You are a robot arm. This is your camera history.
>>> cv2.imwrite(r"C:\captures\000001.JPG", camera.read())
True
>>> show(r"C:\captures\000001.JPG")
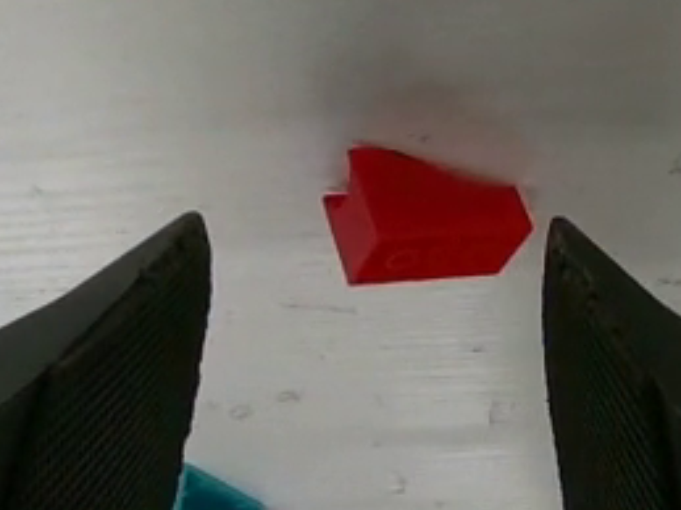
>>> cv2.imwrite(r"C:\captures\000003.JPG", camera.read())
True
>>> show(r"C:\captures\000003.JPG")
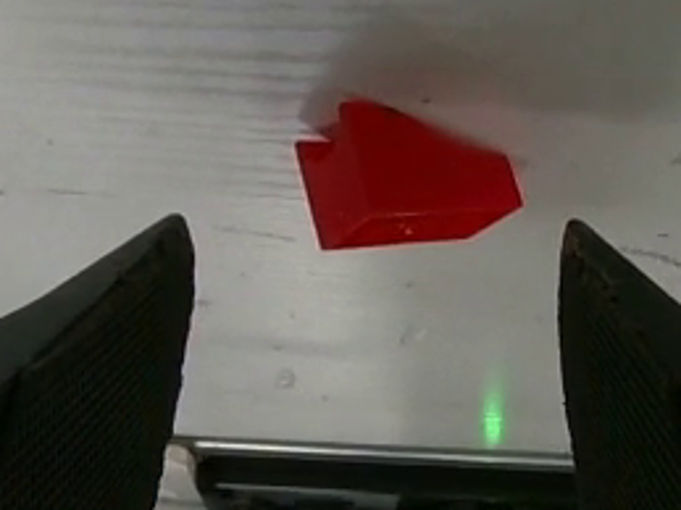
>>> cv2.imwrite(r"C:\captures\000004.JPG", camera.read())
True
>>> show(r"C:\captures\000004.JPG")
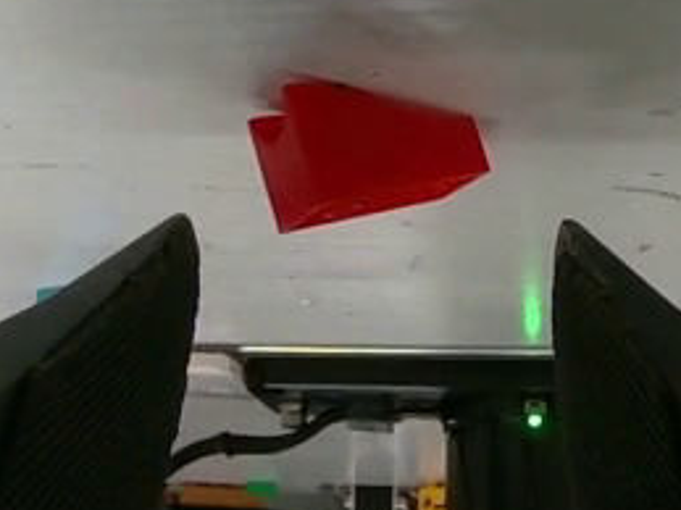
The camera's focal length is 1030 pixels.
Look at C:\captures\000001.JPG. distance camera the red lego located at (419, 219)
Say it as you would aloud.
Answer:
seven inches
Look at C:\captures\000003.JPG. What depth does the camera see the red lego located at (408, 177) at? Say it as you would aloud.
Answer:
six inches
